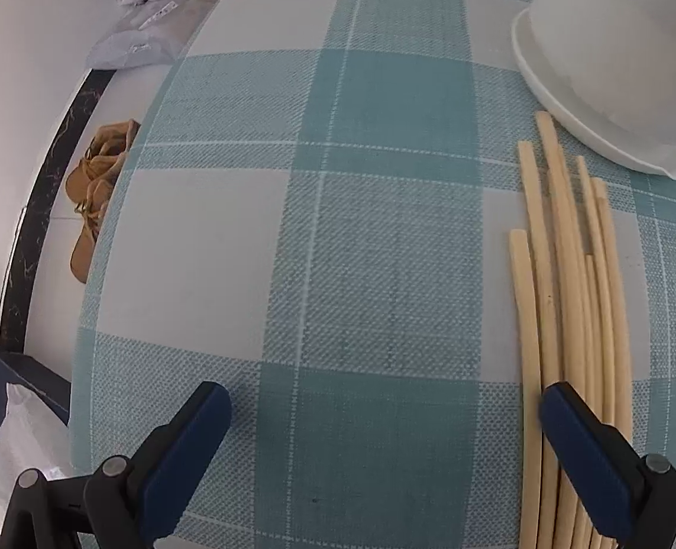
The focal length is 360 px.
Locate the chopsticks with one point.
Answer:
(568, 333)

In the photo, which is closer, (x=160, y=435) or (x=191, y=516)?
(x=160, y=435)

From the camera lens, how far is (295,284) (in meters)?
0.124

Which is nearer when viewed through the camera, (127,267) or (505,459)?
(505,459)

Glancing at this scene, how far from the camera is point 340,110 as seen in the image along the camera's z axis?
141mm

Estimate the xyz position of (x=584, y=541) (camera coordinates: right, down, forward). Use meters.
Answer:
(0.087, 0.099, 0.083)

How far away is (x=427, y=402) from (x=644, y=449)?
0.095 metres

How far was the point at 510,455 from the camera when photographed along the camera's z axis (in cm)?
10.1

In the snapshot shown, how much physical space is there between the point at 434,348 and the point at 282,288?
5.5 centimetres

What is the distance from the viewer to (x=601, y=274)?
11.0cm

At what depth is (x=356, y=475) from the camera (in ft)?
0.345

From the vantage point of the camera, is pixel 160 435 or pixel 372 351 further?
pixel 372 351

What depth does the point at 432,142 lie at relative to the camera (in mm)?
134

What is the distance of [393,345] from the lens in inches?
4.54

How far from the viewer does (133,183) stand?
14.1cm

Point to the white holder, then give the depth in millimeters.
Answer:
[633, 37], 67 millimeters

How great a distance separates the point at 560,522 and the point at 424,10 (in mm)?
246

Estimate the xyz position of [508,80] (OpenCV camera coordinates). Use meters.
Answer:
(0.077, -0.092, 0.140)

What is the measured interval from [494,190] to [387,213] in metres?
0.043
